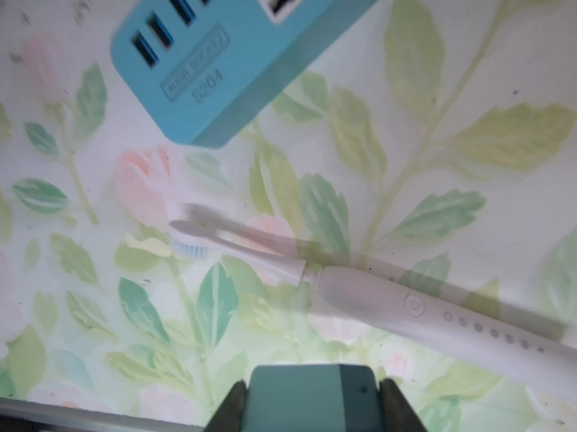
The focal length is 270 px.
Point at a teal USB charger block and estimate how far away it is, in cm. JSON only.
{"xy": [212, 43], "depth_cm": 10.5}
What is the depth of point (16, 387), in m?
0.210
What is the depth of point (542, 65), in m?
0.120
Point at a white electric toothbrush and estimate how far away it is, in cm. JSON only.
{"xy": [509, 351], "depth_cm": 12.9}
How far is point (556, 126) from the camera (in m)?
0.125
